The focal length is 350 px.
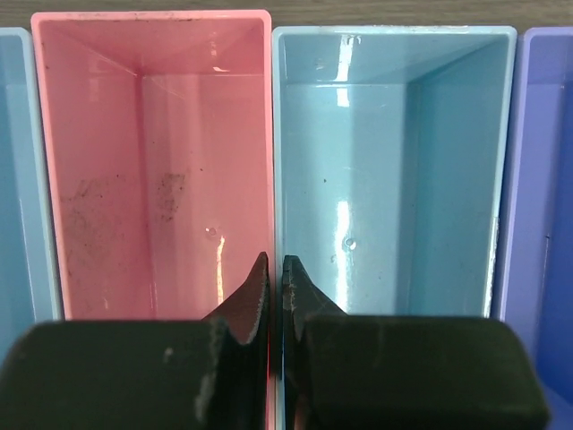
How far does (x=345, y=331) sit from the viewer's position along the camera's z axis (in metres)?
0.034

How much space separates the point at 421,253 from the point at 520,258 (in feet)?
0.191

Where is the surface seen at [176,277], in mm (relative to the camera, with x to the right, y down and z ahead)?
(-61, 33, 193)

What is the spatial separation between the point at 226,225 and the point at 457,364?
162 millimetres

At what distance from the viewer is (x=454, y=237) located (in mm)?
155

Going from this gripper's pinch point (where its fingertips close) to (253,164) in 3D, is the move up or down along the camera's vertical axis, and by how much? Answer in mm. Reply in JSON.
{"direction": "up", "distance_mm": 45}

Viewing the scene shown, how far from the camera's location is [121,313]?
163mm

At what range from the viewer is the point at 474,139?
0.138 metres

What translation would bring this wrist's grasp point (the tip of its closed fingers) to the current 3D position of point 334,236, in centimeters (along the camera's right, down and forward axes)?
(2.9, -0.7, 4.1)

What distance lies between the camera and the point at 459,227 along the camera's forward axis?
150 millimetres

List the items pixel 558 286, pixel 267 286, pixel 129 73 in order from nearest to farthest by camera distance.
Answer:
pixel 267 286, pixel 129 73, pixel 558 286

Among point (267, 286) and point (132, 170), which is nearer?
point (267, 286)

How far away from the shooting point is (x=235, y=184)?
0.183 metres

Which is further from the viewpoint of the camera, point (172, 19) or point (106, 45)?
point (106, 45)

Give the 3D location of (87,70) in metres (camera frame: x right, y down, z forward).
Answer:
(-0.076, -0.056, 0.132)

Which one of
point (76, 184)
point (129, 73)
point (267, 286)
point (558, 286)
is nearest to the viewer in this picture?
point (267, 286)

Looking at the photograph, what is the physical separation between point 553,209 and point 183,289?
205 mm

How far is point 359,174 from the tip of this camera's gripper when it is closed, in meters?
0.067

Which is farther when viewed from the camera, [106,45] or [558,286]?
[558,286]

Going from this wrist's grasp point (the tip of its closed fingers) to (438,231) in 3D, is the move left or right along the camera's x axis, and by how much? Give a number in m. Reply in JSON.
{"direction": "right", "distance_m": 0.075}

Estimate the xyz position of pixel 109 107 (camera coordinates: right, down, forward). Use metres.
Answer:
(-0.076, -0.047, 0.148)

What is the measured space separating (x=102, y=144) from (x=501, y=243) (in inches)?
6.47

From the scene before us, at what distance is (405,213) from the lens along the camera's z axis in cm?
18.7

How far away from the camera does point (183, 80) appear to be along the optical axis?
174 mm

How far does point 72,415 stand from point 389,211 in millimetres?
175

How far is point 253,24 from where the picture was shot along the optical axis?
11.3cm

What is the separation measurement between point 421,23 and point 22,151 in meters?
0.212
